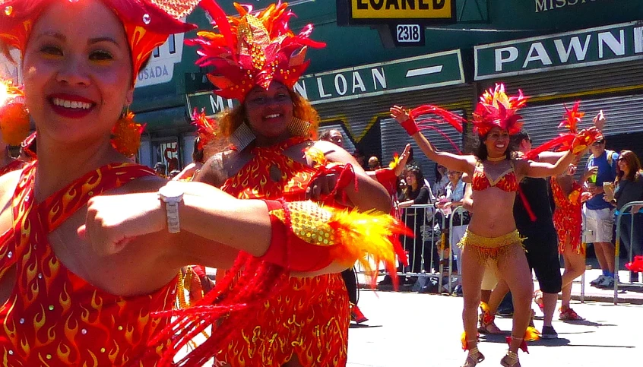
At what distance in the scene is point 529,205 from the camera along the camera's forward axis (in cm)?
876

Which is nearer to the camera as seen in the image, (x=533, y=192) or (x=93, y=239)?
(x=93, y=239)

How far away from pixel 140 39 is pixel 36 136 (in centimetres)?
43

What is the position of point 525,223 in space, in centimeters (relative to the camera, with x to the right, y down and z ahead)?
(192, 37, 883)

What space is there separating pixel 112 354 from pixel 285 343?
1847mm

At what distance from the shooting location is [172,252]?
2082 mm

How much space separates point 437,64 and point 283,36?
12.5 m

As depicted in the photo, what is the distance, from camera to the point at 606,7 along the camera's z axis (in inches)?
567

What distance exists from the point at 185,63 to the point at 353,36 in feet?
21.8

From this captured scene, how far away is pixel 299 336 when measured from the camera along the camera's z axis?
3910 millimetres

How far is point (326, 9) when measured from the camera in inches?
760

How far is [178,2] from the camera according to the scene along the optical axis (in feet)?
7.52

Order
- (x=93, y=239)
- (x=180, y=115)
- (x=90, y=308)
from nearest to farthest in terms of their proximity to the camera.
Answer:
(x=93, y=239), (x=90, y=308), (x=180, y=115)

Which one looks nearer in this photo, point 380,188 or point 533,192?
point 380,188

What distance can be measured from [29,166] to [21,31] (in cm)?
43

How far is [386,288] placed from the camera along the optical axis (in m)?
13.0

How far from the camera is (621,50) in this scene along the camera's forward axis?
1376 cm

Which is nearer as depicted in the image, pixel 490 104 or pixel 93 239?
pixel 93 239

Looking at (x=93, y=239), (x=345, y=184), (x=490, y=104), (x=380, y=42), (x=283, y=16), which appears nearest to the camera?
(x=93, y=239)

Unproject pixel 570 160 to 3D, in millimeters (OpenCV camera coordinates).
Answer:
(2071, -190, 7816)

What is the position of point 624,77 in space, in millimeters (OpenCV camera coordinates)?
(4541, -1595, 14086)

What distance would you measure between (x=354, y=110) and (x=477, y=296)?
38.3ft

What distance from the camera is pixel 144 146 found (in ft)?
82.1
